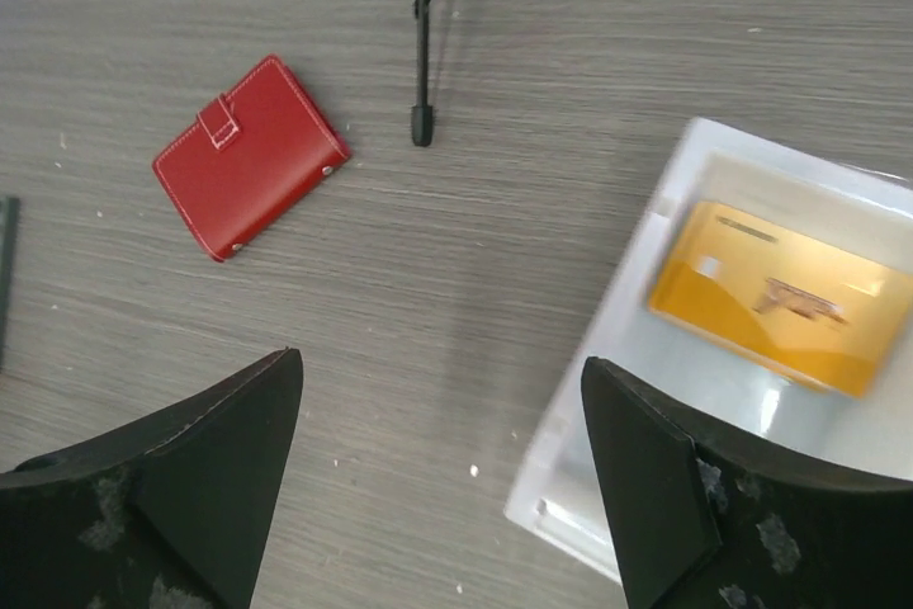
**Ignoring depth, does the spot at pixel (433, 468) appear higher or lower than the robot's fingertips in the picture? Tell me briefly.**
The spot at pixel (433, 468) is lower in the picture.

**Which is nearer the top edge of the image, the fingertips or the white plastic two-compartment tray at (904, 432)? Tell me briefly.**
The fingertips are closer to the top edge than the white plastic two-compartment tray at (904, 432).

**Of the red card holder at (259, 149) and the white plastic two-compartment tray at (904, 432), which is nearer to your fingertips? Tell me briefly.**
The white plastic two-compartment tray is nearer.

